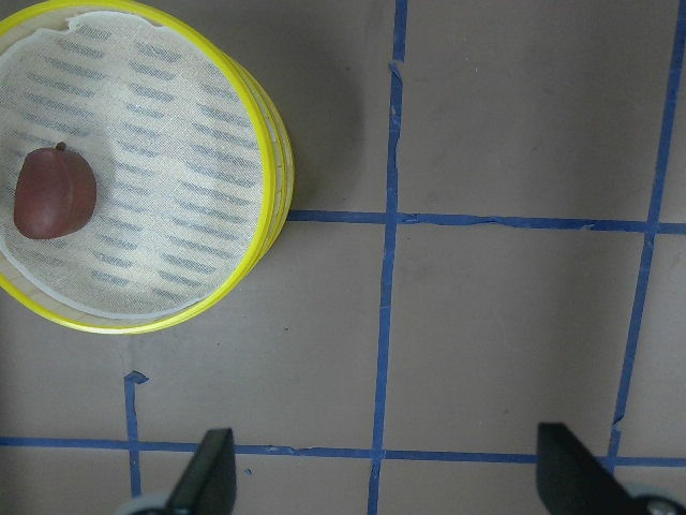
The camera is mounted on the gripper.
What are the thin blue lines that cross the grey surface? They are strips of blue tape.
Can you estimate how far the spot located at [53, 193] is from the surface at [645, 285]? 495 mm
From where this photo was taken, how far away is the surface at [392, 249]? 456 mm
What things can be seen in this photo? A round yellow-rimmed container with a white patterned cloth or liner, a reddish-brown object with a short stem, a grey surface with blue tape lines, and two dark gripper fingers.
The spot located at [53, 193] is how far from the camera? 324 mm
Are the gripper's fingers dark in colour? Yes, the gripper's fingers are dark.
